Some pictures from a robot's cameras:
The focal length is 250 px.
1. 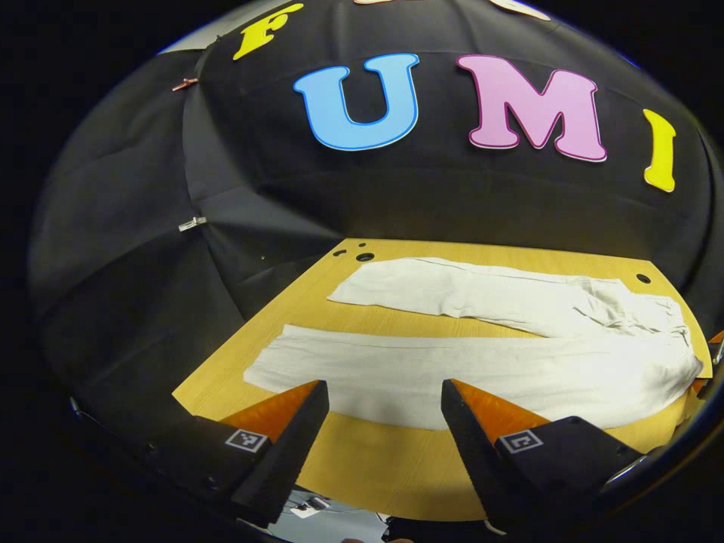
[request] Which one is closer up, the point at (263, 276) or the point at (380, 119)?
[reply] The point at (380, 119)
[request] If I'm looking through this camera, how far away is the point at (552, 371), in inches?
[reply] 9.3 in
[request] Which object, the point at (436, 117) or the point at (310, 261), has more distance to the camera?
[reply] The point at (310, 261)
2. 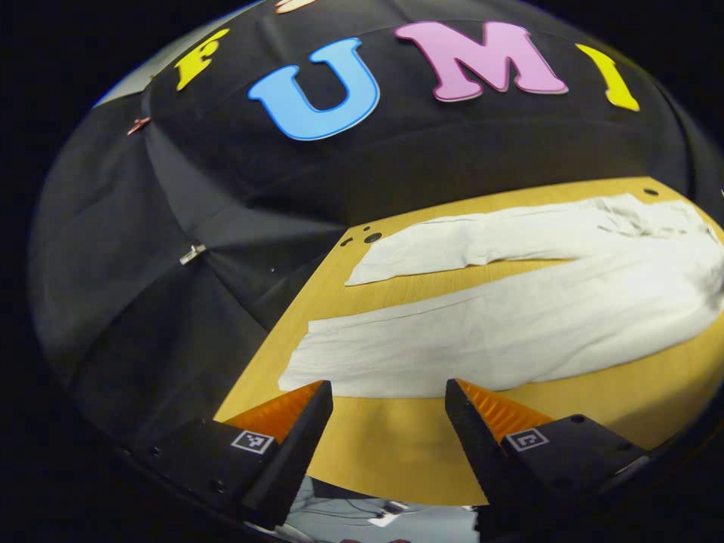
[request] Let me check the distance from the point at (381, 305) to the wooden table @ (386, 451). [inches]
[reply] 10.3 in
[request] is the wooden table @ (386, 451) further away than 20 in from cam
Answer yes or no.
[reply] No
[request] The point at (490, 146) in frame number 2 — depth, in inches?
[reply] 17.6 in
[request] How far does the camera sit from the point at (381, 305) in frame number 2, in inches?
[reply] 15.7 in
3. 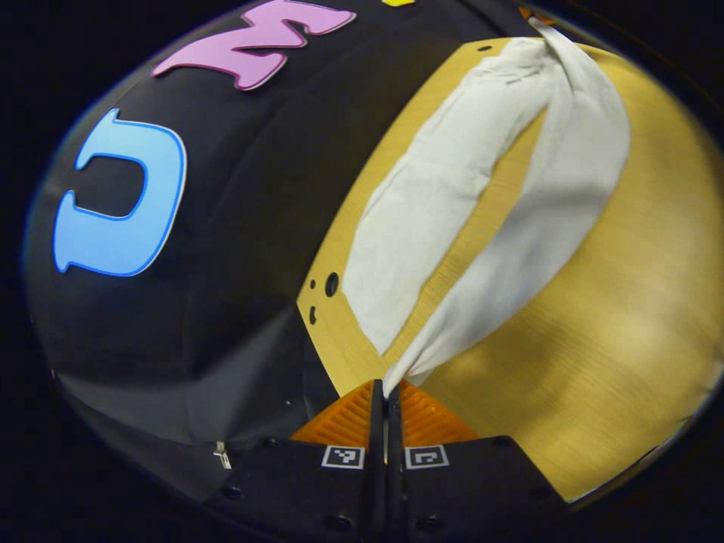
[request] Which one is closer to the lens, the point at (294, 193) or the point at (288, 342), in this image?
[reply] The point at (294, 193)
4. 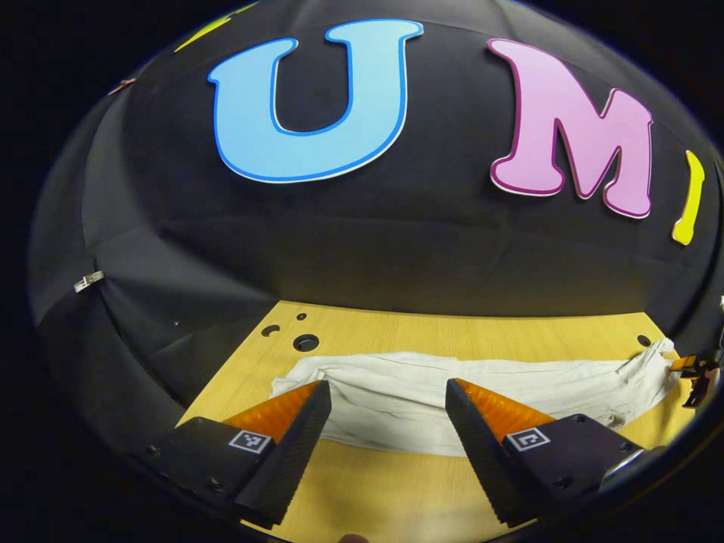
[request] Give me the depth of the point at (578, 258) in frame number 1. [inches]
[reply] 19.1 in
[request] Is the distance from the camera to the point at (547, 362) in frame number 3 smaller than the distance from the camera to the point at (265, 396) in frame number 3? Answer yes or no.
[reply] Yes
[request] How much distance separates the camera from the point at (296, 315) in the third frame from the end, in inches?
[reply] 19.1 in
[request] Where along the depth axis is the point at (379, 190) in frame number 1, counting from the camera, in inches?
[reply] 24.4 in
